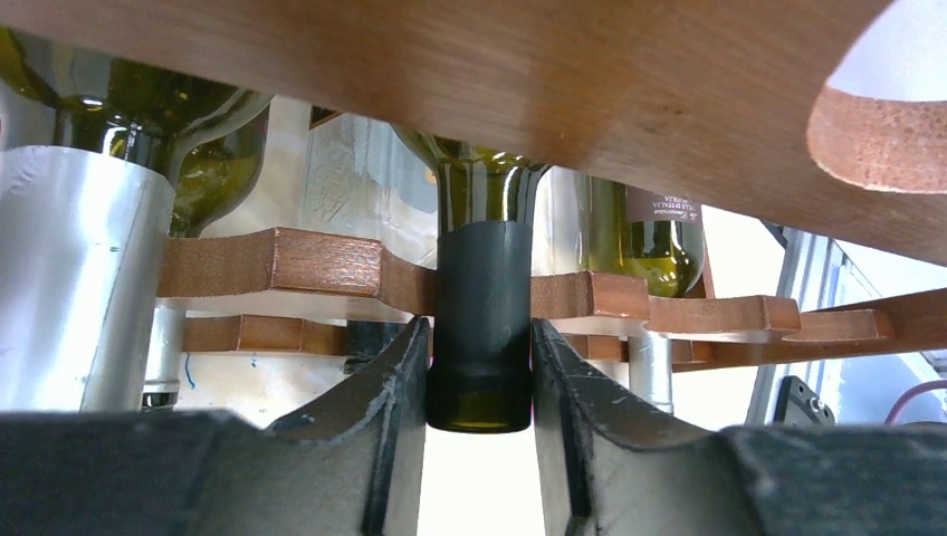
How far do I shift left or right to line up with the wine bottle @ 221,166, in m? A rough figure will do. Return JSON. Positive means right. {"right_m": -0.11}
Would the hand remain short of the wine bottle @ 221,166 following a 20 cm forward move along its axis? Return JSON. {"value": false}
